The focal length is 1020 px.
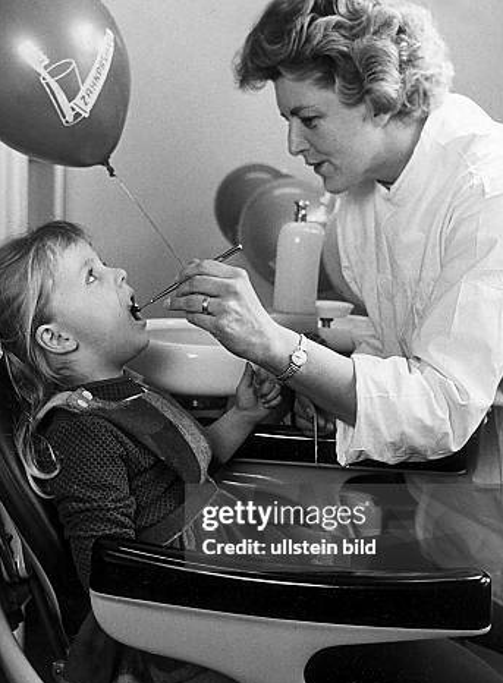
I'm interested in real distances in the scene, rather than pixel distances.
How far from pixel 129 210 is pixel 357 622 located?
555mm

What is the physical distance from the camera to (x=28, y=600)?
1.26 meters

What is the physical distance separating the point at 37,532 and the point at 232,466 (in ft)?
0.85

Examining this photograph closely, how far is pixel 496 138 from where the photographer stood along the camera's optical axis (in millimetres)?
1222

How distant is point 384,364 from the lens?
117cm

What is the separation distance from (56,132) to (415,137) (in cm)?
43

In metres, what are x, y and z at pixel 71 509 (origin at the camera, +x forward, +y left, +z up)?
(1.19, 0.21, -0.20)

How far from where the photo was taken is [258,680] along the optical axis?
110 cm

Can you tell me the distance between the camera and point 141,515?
1.22 m

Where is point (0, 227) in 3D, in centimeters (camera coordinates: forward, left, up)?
(126, 31, 14)

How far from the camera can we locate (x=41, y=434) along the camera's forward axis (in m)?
1.21

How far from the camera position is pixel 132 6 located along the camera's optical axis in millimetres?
1250

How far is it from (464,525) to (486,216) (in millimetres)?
379

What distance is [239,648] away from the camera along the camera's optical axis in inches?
43.3

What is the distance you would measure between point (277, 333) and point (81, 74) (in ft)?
1.25

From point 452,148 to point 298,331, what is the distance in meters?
0.29

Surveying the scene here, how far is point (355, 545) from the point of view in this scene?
4.11ft

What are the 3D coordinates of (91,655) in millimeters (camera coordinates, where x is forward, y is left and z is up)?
(1195, 189, -372)
